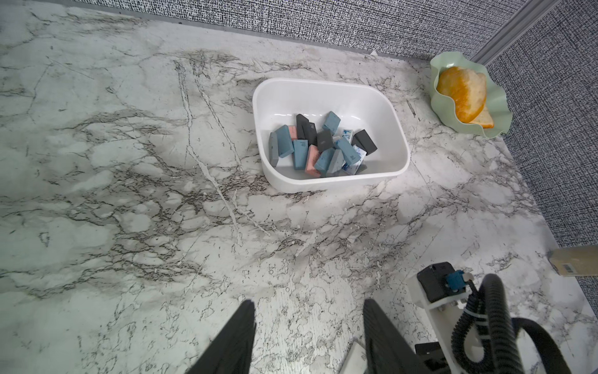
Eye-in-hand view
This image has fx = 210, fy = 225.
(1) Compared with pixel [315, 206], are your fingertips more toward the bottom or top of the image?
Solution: bottom
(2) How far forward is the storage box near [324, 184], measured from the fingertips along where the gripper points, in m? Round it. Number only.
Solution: 0.20
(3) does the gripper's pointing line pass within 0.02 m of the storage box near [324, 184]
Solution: no
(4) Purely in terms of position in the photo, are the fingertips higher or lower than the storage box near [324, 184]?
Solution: lower
